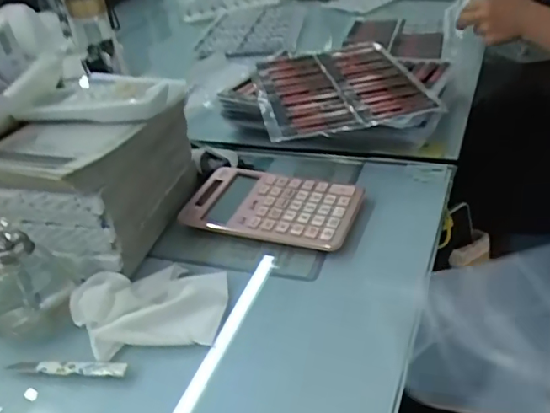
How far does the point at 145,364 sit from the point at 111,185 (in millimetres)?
165

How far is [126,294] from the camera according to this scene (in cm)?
47.8

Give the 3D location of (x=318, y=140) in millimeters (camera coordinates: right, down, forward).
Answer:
(53, -80, 664)

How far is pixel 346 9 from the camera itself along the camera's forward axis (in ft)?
4.27

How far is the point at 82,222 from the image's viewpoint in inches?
19.25

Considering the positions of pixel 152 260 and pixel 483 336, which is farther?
pixel 152 260

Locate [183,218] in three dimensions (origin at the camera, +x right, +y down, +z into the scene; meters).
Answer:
(-0.096, 0.013, 0.574)

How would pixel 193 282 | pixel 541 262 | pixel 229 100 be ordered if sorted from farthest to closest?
pixel 229 100
pixel 193 282
pixel 541 262

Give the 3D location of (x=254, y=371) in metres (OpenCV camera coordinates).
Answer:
(-0.016, 0.132, 0.440)

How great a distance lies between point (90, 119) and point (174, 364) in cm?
24.9

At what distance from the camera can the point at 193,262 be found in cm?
54.1

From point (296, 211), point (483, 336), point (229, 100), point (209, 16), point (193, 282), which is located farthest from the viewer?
point (209, 16)

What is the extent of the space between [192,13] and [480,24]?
752 mm

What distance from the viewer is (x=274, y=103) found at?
27.26 inches

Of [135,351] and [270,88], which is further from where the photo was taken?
[270,88]

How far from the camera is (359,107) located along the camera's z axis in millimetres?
647

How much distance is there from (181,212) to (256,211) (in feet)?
0.26

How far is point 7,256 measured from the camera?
0.45 m

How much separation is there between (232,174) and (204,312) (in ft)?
0.67

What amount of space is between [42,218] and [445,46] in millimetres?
750

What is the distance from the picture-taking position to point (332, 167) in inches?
26.52

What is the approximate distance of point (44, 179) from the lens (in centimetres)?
45.9

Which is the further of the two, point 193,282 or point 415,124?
point 415,124
